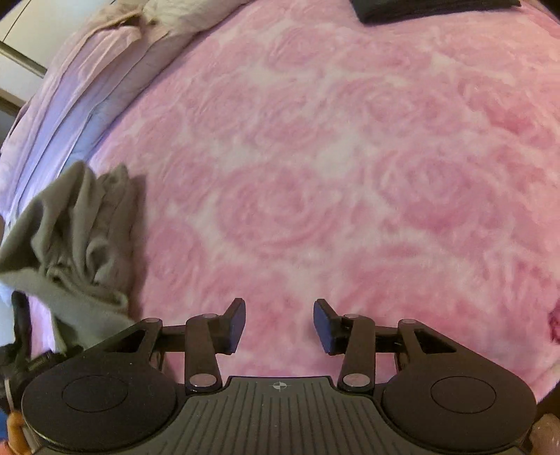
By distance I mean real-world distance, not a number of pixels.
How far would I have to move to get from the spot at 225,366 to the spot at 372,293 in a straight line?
They're about 17 cm apart.

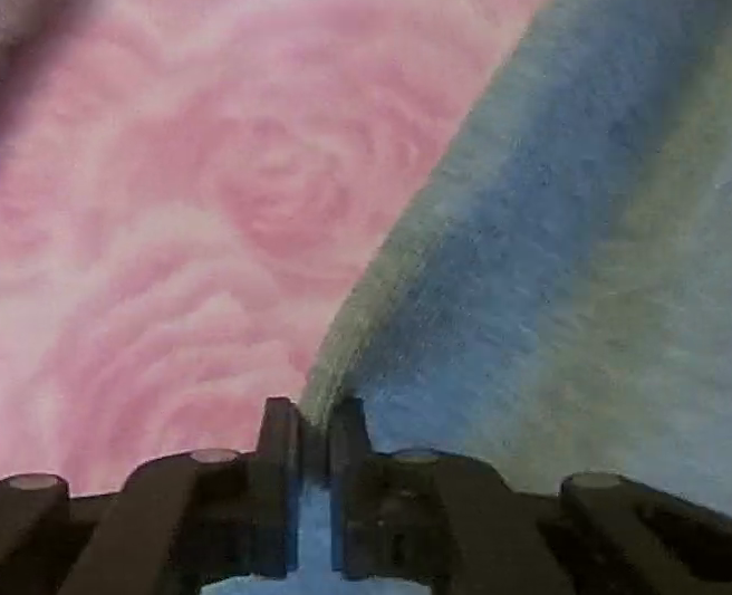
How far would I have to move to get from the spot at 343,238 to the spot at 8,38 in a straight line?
They're about 22 cm apart.

